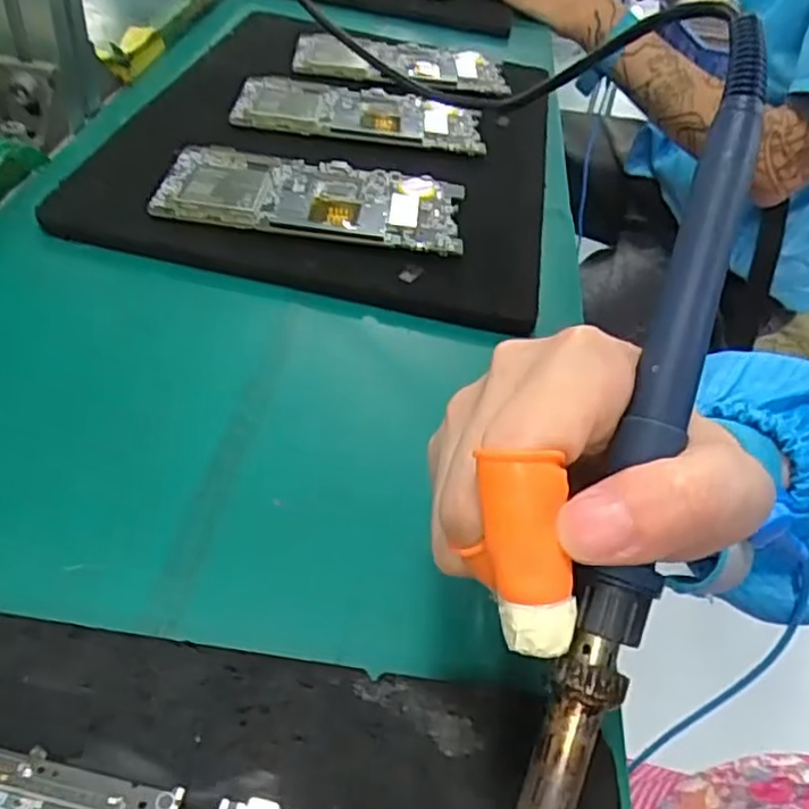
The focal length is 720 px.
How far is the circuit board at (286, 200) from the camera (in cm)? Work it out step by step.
Edge pixels: (156, 188), (458, 228)
True size ≈ 16.0 cm
Size in pixels = √((458 − 156)² + (228 − 188)²) = 305 px
Distance from the camera = focal length × true size ÷ size in pixels = 720 × 16.0 ÷ 305 = 37.8 cm
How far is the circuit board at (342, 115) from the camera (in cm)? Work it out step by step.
Edge pixels: (237, 99), (479, 129)
True size ≈ 15.8 cm
Size in pixels = √((479 − 237)² + (129 − 99)²) = 244 px
Distance from the camera = focal length × true size ÷ size in pixels = 720 × 15.8 ÷ 244 = 46.6 cm
